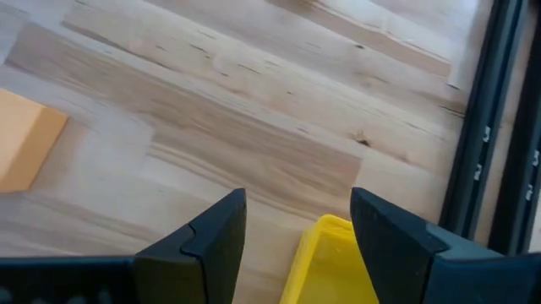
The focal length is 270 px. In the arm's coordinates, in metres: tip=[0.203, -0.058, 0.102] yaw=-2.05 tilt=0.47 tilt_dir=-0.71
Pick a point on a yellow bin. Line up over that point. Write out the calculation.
Yellow bin: pixel (330, 278)
Going straight down, the gripper lands at: (272, 189)
Error right in the picture ≈ 0.048 m
Error up in the picture ≈ -0.073 m
Picture right, in the arm's axes = (cos(yaw), sin(yaw)) = (cos(-2.05), sin(-2.05)) = (-0.461, -0.887)
Picture up, in the arm's axes = (-sin(yaw), cos(yaw)) = (0.887, -0.461)
Move = error right * picture right + error up * picture up = 0.048 * (-0.461, -0.887) + (-0.073) * (0.887, -0.461) = (-0.087, -0.009) m
Target = tip + move = (0.203, -0.058) + (-0.087, -0.009) = (0.116, -0.067) m
Length of the move = sqrt((-0.087)^2 + (-0.009)^2) = 0.087 m
Lined up before moving (within 0.02 m)? 0.087 >= 0.02, so no
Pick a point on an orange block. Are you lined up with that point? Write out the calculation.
Orange block: pixel (32, 122)
Going straight down, the gripper lands at: (272, 189)
Error right in the picture ≈ -0.162 m
Error up in the picture ≈ 0.044 m
Picture right, in the arm's axes = (cos(yaw), sin(yaw)) = (cos(-2.05), sin(-2.05)) = (-0.461, -0.887)
Picture up, in the arm's axes = (-sin(yaw), cos(yaw)) = (0.887, -0.461)
Move = error right * picture right + error up * picture up = -0.162 * (-0.461, -0.887) + 0.044 * (0.887, -0.461) = (0.114, 0.123) m
Target = tip + move = (0.203, -0.058) + (0.114, 0.123) = (0.317, 0.065) m
Length of the move = sqrt(0.114^2 + 0.123^2) = 0.168 m
Lined up (within 0.02 m)? 0.168 >= 0.02, so no
